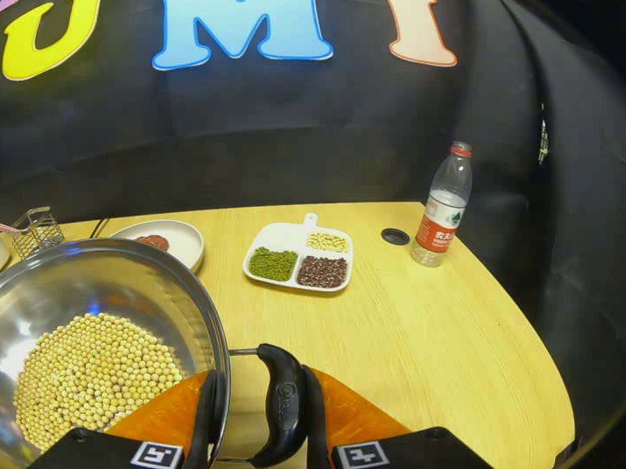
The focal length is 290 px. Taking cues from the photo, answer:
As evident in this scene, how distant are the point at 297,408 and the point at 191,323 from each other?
110 millimetres

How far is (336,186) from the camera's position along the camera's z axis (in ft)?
2.106

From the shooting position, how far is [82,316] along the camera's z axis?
7.38 inches

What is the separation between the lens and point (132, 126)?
1.497ft

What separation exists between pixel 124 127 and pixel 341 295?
557mm

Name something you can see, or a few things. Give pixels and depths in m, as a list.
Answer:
- desk (413, 344): 0.313 m

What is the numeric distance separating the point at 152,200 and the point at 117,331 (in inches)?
18.30

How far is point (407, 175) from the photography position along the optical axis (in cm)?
65.9

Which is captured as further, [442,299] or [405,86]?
[405,86]

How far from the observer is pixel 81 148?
0.441m

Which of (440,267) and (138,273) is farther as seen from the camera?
(440,267)

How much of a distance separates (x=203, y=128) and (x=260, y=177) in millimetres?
173

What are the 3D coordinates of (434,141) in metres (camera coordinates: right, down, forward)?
(0.305, -0.257, 0.616)

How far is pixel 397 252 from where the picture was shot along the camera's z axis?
1.615ft

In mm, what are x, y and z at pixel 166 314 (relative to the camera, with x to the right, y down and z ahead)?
(-111, 70, 187)

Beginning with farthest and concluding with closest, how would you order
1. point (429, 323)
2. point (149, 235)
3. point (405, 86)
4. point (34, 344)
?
1. point (405, 86)
2. point (149, 235)
3. point (429, 323)
4. point (34, 344)

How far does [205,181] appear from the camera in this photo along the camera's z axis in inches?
22.46

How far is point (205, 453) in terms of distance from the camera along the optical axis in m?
0.059
